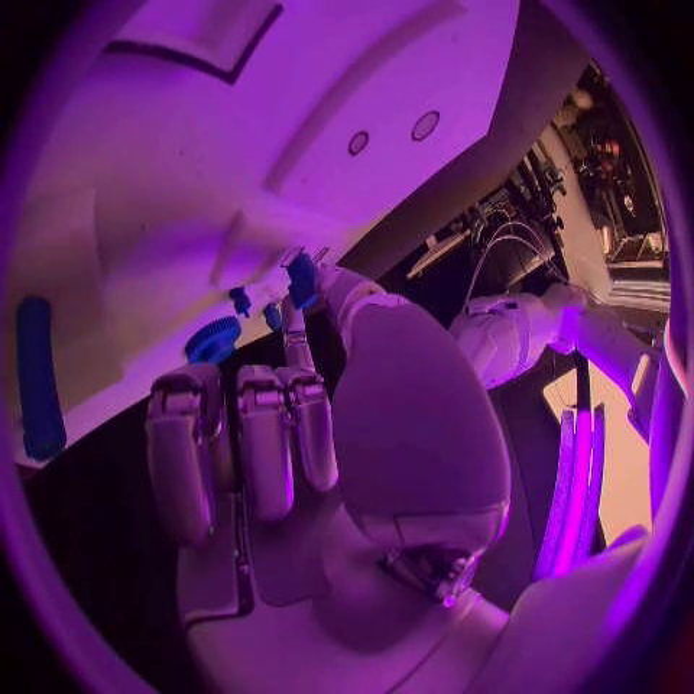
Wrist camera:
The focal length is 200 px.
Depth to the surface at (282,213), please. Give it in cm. around 9.8 cm
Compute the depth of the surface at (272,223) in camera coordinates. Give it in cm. around 10.0 cm
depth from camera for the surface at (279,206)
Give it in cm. around 9.2 cm
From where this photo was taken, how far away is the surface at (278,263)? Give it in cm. around 14.4 cm
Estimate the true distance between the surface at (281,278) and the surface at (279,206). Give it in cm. around 8.2 cm
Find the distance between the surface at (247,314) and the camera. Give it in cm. around 14.7 cm
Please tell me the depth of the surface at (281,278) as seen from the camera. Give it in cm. around 17.1 cm
